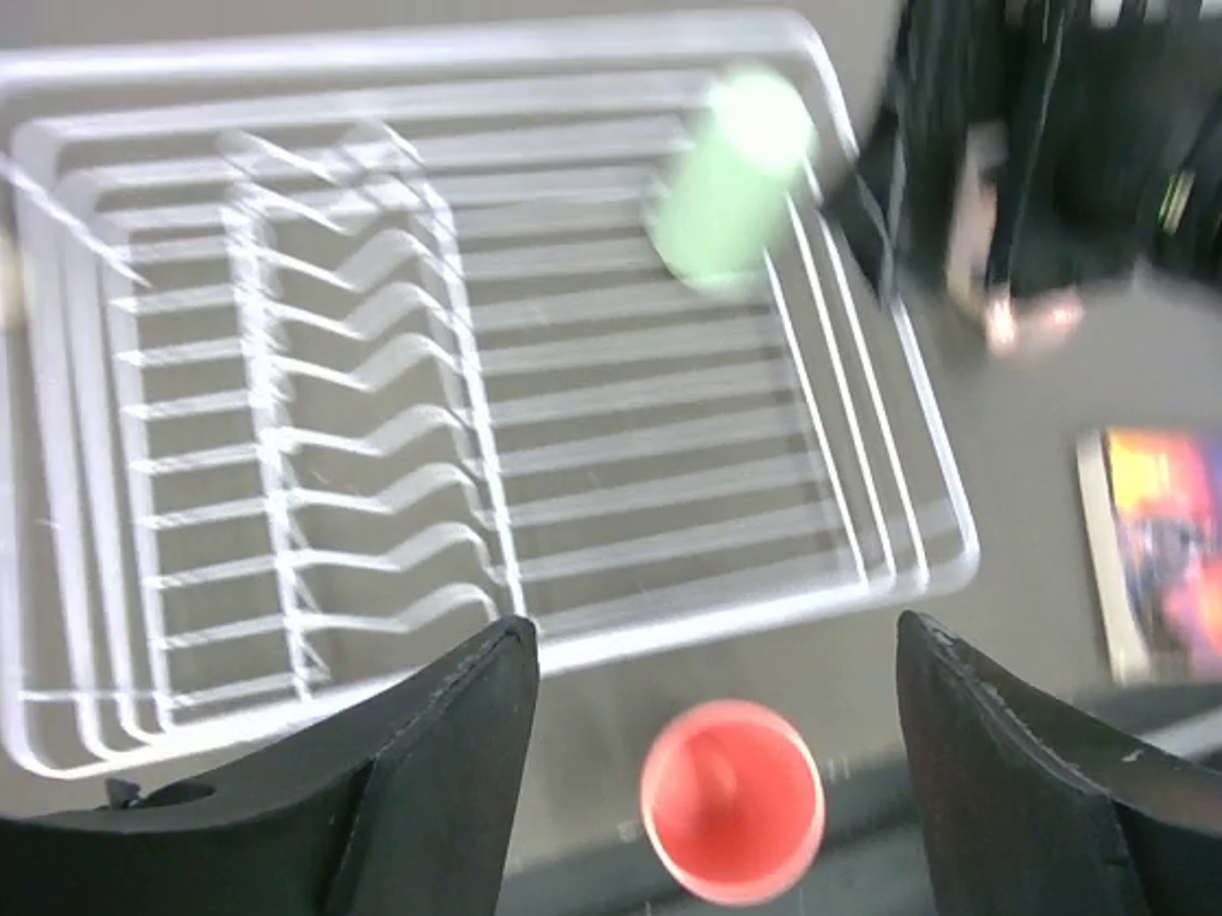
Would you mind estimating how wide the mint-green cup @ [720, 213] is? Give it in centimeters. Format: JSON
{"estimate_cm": 6.3}
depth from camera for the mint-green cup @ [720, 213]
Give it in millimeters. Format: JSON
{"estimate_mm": 453}
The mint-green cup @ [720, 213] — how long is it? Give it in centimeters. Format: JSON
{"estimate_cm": 12.1}
